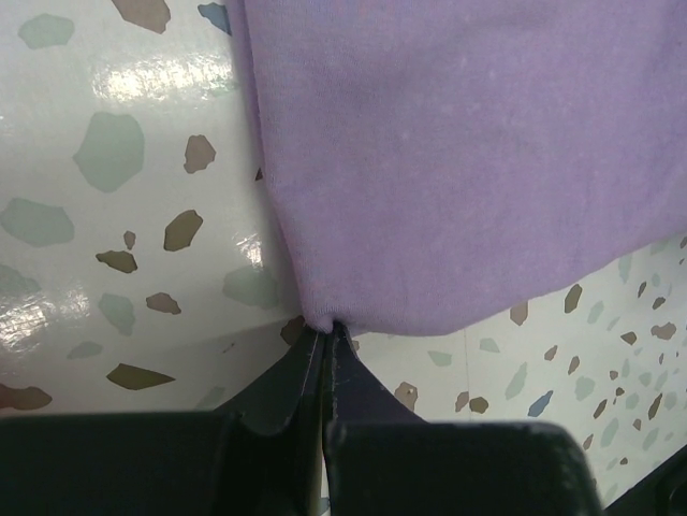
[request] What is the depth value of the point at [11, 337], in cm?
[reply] It's 11.0 cm away.
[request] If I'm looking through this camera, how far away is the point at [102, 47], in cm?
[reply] That's 10.4 cm.
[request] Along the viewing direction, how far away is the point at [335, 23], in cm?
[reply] Roughly 12.0 cm.
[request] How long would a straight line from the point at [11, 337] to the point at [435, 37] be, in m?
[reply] It's about 0.152 m.
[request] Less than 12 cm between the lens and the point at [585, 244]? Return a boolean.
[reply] False
